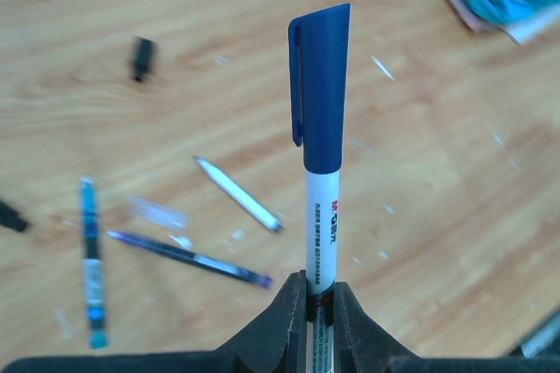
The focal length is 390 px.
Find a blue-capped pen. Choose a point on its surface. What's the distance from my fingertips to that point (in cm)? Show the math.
Where the fingertips would meet: at (320, 286), depth ≈ 14.9 cm
Blue-capped pen: at (94, 279), depth ≈ 26.3 cm
Ahead = object depth - fingertip depth = 26.3 - 14.9 = 11.4 cm
Right of the fingertips ≈ -15.5 cm
Down from the fingertips ≈ 1.0 cm
Straight-line distance = √(ahead² + right² + down²) = √(11.4² + (-15.5)² + 1.0²) = 19.3 cm
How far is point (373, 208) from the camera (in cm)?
34.7
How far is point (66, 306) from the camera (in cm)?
26.0
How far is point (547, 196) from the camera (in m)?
0.415
